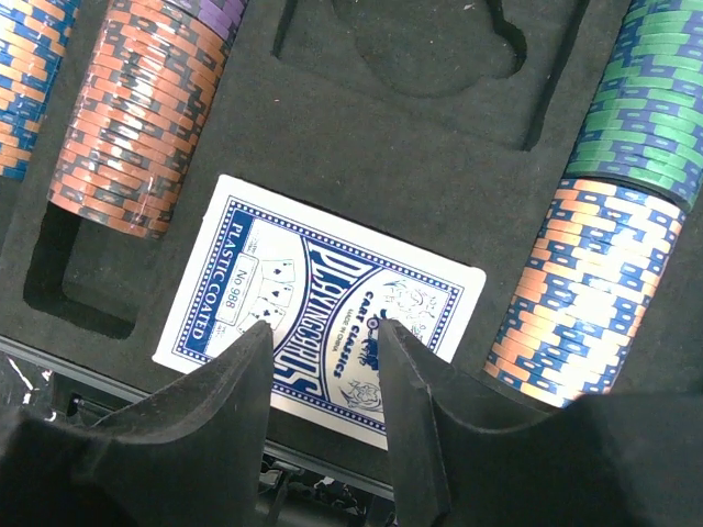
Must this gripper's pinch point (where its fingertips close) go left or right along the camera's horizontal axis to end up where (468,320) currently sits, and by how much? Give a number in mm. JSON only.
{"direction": "right", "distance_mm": 51}

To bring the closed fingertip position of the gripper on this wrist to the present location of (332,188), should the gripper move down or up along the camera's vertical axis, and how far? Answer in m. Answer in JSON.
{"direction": "up", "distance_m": 0.044}

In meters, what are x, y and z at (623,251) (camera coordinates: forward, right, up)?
(0.141, 0.079, 0.003)

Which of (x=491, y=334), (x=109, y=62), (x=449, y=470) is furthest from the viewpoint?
(x=491, y=334)

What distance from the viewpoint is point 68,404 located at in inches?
6.48

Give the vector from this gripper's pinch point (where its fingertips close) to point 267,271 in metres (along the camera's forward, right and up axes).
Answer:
(0.002, -0.013, 0.016)

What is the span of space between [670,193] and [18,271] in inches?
8.22

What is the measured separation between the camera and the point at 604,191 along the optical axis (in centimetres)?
14.4

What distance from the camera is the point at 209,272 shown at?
0.150 meters

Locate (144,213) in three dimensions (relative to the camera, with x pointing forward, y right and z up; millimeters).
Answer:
(145, -65, 16)

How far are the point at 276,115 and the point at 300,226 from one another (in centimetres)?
3.7

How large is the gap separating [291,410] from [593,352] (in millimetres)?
94

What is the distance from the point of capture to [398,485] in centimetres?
10.4

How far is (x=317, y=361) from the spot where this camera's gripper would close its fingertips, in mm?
13

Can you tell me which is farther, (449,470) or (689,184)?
(689,184)

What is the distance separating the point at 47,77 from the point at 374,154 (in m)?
0.109

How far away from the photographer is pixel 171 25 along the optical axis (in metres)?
0.136

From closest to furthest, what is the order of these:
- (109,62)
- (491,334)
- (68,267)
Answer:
(109,62) → (491,334) → (68,267)

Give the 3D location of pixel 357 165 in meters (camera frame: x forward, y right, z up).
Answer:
(0.155, 0.002, 0.032)

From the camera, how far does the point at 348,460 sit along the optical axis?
16.1cm

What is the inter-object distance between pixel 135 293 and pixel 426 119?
124mm

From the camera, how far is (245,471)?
95 mm

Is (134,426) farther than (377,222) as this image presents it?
No

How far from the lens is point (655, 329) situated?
16.0 cm

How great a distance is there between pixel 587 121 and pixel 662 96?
21mm

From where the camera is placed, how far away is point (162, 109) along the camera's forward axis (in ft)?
0.459

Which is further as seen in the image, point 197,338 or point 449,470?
point 197,338
